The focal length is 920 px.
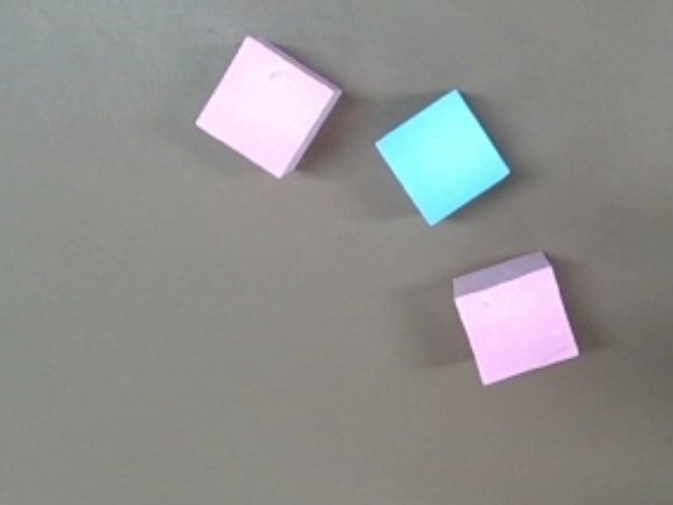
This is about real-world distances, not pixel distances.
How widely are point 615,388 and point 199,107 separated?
1.116ft

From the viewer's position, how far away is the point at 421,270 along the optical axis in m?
0.62

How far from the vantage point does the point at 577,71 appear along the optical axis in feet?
1.92

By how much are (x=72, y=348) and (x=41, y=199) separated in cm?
10.4

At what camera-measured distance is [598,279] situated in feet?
1.99

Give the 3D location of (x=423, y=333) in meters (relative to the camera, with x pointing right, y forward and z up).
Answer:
(0.061, 0.628, -0.056)

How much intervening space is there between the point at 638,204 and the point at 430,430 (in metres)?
0.21

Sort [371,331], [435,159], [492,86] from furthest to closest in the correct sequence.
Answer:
[371,331] > [492,86] > [435,159]

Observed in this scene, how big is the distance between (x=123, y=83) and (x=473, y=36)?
23.1 centimetres

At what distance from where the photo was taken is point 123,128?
0.62 m

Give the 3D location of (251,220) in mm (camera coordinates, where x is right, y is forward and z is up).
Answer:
(-55, 627, 21)

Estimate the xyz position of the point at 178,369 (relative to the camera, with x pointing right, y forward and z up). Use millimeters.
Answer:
(-107, 651, -81)

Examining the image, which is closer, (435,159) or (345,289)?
(435,159)

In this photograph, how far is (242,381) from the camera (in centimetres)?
64.8

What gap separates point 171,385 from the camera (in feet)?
2.15

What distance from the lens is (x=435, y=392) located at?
63.4cm

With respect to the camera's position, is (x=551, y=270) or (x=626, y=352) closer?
(x=551, y=270)

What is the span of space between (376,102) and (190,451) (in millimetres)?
278

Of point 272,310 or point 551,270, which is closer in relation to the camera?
point 551,270

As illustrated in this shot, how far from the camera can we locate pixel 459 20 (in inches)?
23.16

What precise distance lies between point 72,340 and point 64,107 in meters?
0.16

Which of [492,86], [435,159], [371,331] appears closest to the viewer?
[435,159]

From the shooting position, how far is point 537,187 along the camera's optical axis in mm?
601
